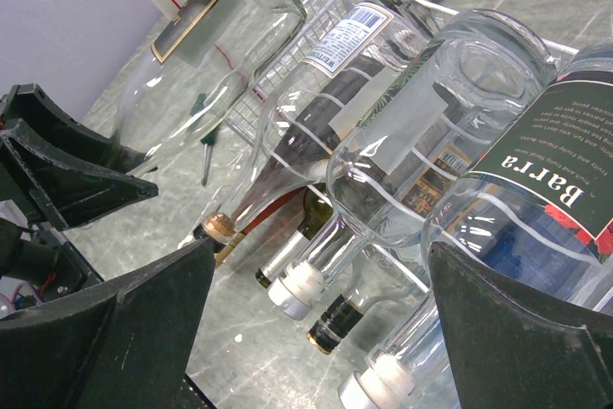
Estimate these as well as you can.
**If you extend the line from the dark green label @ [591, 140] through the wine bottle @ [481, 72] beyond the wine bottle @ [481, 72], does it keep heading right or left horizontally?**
left

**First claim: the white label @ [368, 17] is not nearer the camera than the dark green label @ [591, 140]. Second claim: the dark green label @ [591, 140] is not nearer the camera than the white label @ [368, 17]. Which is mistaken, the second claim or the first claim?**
the second claim

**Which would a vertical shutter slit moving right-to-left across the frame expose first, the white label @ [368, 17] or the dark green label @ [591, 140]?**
the dark green label

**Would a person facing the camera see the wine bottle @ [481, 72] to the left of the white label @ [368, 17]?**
yes

